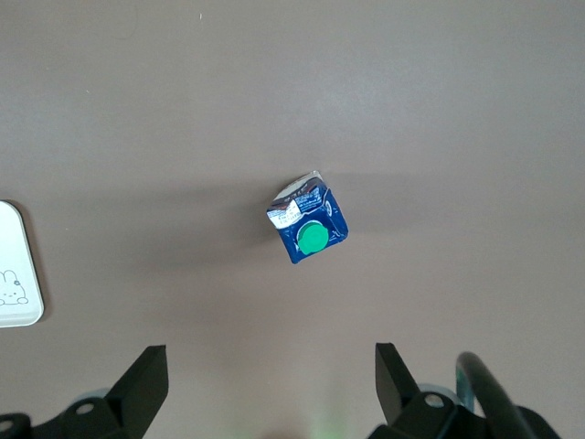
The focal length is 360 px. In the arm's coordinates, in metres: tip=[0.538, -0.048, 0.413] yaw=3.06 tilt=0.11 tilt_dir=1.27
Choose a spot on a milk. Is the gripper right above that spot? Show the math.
Milk: pixel (310, 230)
Going straight down, the gripper lands at: (286, 233)
Gap right in the image ≈ 0.025 m
Gap up in the image ≈ 0.005 m
Image right, in the arm's axes = (cos(yaw), sin(yaw)) = (cos(3.06), sin(3.06)) = (-0.997, 0.082)
Image up, in the arm's axes = (-sin(yaw), cos(yaw)) = (-0.082, -0.997)
Move = gap right * image right + gap up * image up = 0.025 * (-0.997, 0.082) + 0.005 * (-0.082, -0.997) = (-0.025, -0.003) m
Goal = tip + move = (0.538, -0.048) + (-0.025, -0.003) = (0.513, -0.051) m
Distance to move = sqrt((-0.025)^2 + (-0.003)^2) = 0.025 m
Lined up (within 0.02 m)? 0.025 >= 0.02, so no
